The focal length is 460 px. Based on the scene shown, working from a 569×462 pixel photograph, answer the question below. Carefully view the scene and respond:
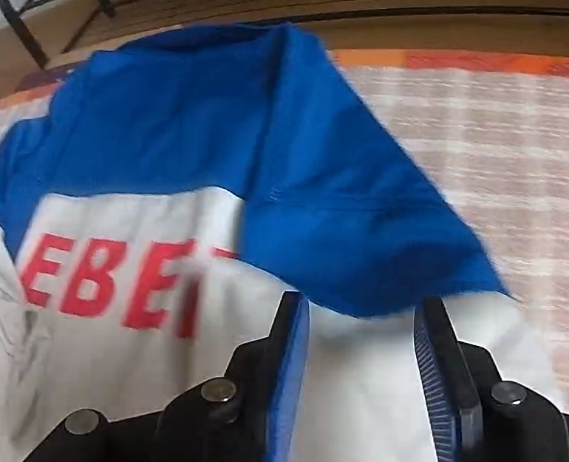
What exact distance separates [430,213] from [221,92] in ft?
0.573

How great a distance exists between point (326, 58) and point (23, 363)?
27.6cm

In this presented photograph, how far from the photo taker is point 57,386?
0.772 feet

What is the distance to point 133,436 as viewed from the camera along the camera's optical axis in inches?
3.01

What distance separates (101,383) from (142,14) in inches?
44.66

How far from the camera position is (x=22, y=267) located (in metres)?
0.296

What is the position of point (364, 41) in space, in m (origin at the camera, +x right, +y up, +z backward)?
(0.147, 0.361, -0.807)

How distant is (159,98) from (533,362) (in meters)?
0.307

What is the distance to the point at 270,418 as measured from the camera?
7.6 cm

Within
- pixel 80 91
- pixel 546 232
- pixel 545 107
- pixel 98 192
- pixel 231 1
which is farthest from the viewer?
pixel 231 1

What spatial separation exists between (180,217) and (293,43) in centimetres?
14.4

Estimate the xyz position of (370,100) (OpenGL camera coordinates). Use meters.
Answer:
(0.056, 0.086, -0.288)

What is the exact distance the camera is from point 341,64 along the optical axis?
31.6 centimetres

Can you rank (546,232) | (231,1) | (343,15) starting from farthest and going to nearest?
(231,1) → (343,15) → (546,232)

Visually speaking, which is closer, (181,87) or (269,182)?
(269,182)

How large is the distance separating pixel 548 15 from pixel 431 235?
0.784 metres

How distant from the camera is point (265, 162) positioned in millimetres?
259

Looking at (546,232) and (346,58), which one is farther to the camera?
(346,58)

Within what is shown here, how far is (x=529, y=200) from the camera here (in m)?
0.222

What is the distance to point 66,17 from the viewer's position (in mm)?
1307

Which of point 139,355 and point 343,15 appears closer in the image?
point 139,355

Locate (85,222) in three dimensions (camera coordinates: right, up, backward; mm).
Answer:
(-142, 3, -301)

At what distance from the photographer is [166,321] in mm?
237
